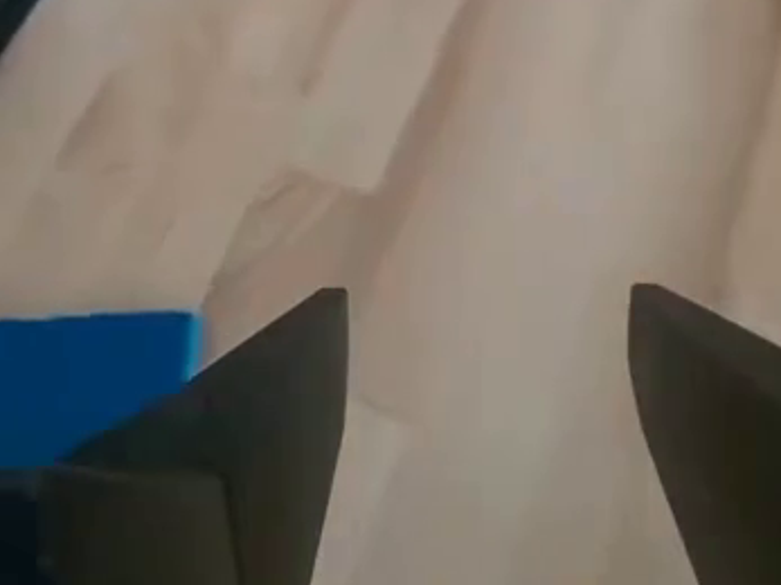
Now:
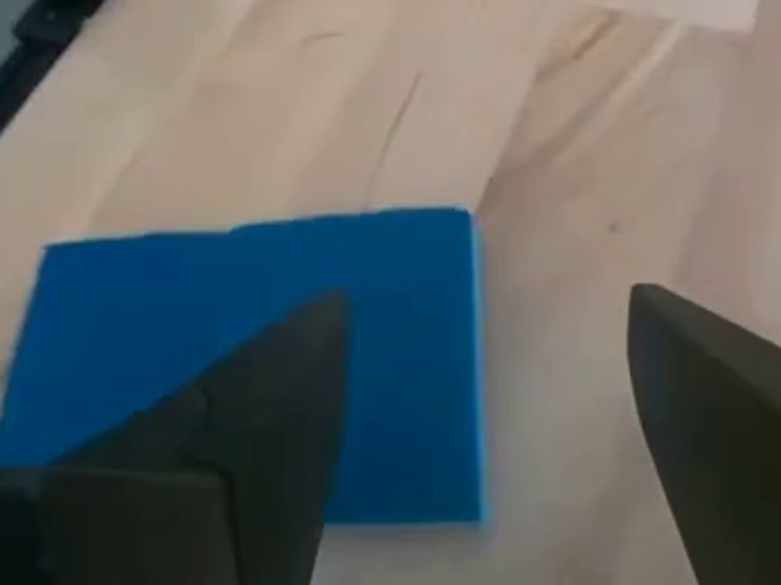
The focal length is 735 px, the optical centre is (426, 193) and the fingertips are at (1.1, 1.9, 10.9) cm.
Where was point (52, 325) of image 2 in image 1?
out of view
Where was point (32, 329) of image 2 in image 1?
out of view
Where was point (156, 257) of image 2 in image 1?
[4, 338]
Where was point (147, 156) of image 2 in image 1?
out of view
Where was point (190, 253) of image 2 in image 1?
[26, 336]
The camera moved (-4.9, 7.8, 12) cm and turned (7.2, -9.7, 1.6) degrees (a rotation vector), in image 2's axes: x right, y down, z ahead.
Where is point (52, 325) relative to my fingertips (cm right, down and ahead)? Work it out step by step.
In image 1: out of view, so can't triangulate
Estimated depth: about 16.8 cm
Right of the camera = (x - centre x) * depth / focal length = (52 - 426) * 16.8 / 735 = -8.5 cm
Down from the camera = (y - centre y) * depth / focal length = (325 - 193) * 16.8 / 735 = 3.0 cm
From the fingertips = (right, down, depth) - fingertips = (-8.5, 3.0, 16.8) - (1.1, 1.9, 10.9) = (-9.6, 1.1, 5.9) cm
Between the fingers? no
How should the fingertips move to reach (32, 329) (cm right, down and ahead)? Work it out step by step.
In image 1: out of view, so can't triangulate
Estimated depth: about 16.8 cm
Right of the camera = (x - centre x) * depth / focal length = (32 - 426) * 16.8 / 735 = -9.0 cm
Down from the camera = (y - centre y) * depth / focal length = (329 - 193) * 16.8 / 735 = 3.1 cm
From the fingertips = (right, down, depth) - fingertips = (-9.0, 3.1, 16.8) - (1.1, 1.9, 10.9) = (-10.1, 1.2, 5.9) cm
Between the fingers? no
